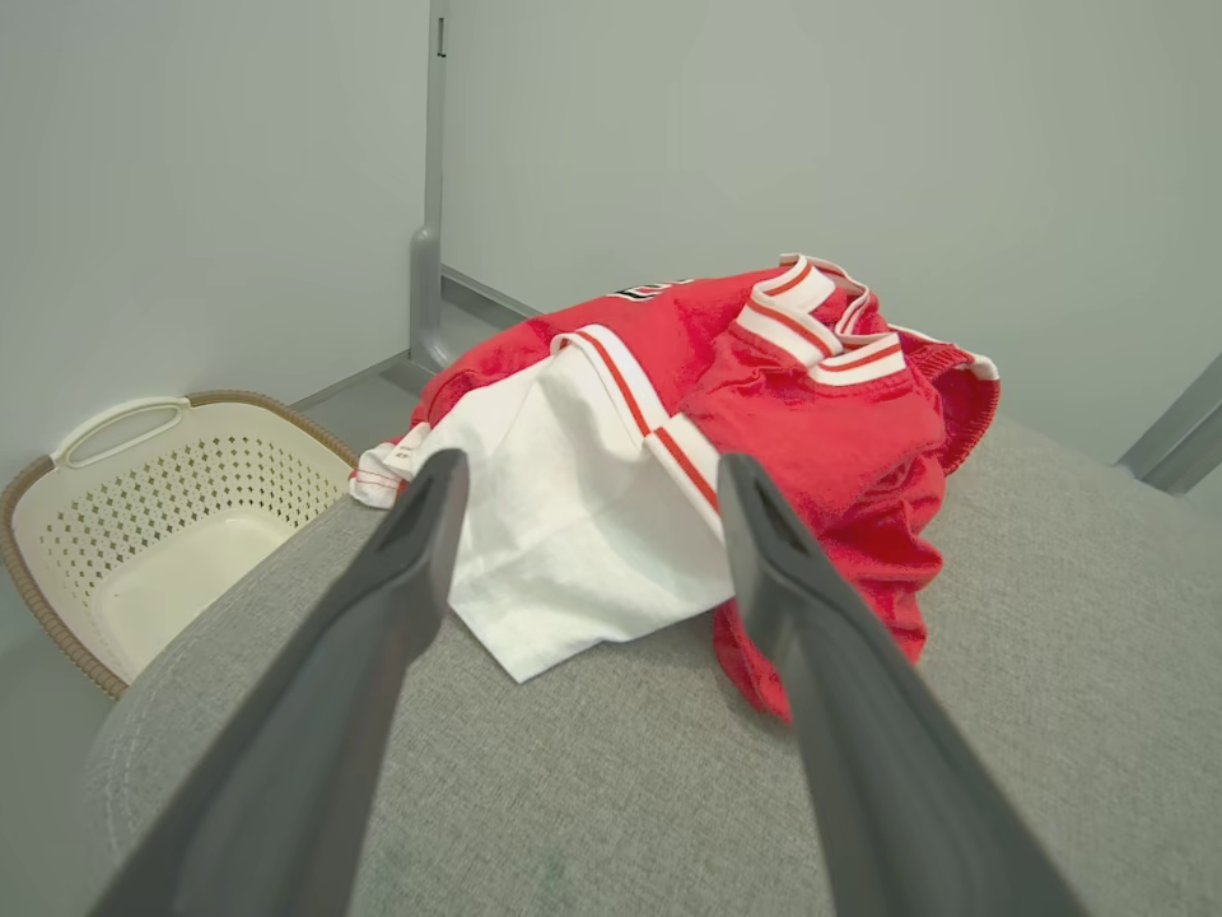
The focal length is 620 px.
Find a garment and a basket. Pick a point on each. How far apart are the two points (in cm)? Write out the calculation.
Garment: at (802, 408), depth ≈ 21.0 cm
Basket: at (166, 508), depth ≈ 62.1 cm
Gap in the image plane ≈ 49.5 cm
Depth gap = 62.1 - 21.0 = 41.1 cm
Total distance = sqrt(gap in the image plane^2 + depth gap^2) = sqrt(49.5^2 + 41.1^2) = 64.3 cm
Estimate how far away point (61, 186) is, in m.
0.413
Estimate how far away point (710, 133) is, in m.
0.716
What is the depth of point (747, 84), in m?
0.672
